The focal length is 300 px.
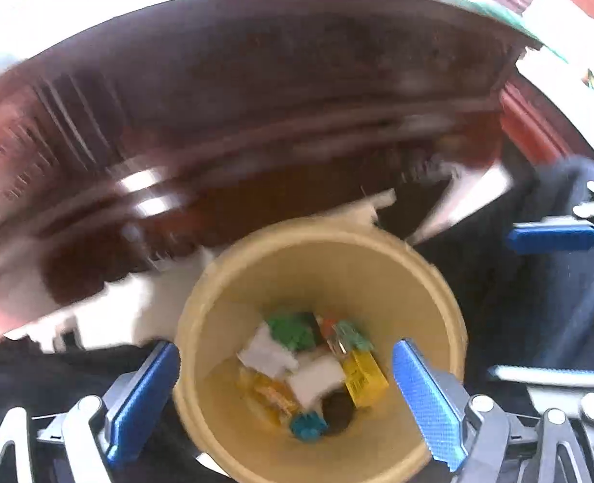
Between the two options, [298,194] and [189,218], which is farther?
[298,194]

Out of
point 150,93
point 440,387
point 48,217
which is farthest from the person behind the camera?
point 48,217

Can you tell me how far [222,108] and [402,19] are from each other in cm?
15.7

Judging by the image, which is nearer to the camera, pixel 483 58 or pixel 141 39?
pixel 141 39

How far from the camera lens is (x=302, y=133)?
9.61 inches

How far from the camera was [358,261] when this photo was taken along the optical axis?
327 millimetres

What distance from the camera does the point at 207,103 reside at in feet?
0.63

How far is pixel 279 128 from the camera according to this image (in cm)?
23.3

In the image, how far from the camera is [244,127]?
22.0 centimetres

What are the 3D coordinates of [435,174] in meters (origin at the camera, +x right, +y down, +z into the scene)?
(0.187, -0.092, 0.366)

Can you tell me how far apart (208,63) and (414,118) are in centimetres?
21.5

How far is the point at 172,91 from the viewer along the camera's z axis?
6.69 inches

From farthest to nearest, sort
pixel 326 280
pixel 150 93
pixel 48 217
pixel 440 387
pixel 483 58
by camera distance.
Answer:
pixel 326 280 > pixel 483 58 > pixel 48 217 > pixel 150 93 > pixel 440 387

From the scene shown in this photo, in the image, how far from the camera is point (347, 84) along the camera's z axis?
0.733 feet

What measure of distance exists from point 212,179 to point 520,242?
227 millimetres

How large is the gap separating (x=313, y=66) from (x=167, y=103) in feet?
0.36

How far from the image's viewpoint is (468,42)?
202 millimetres

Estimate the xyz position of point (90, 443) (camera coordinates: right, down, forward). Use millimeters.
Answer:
(-49, 47, 45)

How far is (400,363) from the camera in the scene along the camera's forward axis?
0.10 meters

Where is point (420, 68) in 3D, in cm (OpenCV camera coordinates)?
(11.5, -16.2, 22.7)

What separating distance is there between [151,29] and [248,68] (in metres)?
0.07

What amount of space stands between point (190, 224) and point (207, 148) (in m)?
0.08

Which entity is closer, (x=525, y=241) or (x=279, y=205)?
(x=525, y=241)
